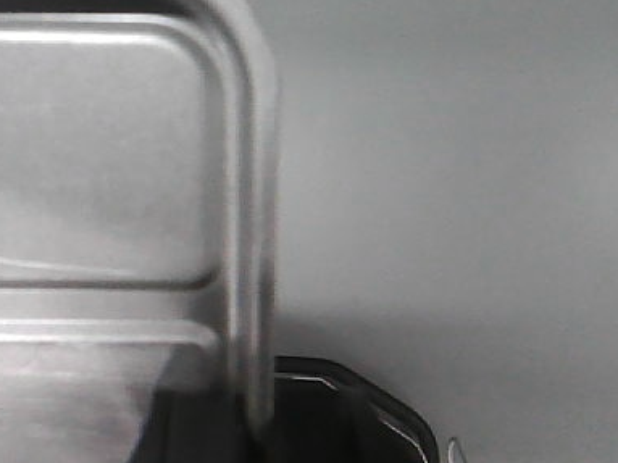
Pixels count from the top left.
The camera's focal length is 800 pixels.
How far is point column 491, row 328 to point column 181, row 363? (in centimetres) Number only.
88.5
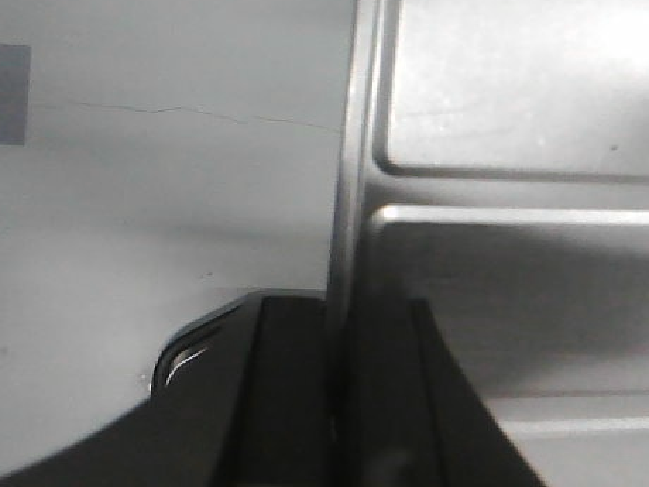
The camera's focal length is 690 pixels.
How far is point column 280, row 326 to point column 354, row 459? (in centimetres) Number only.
3.2
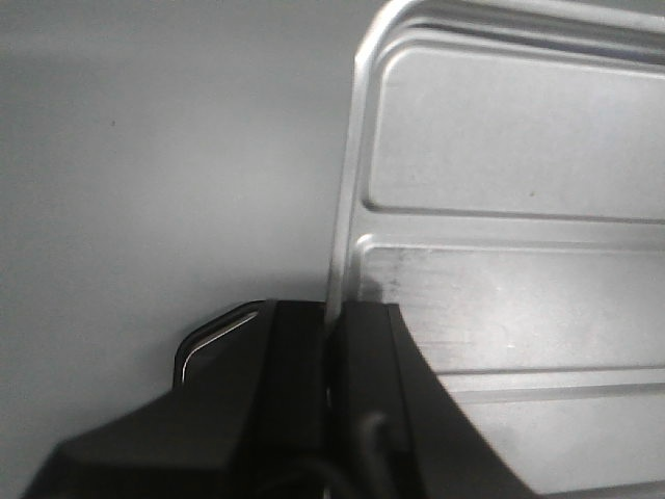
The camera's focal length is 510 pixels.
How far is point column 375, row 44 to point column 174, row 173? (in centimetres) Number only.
89.8
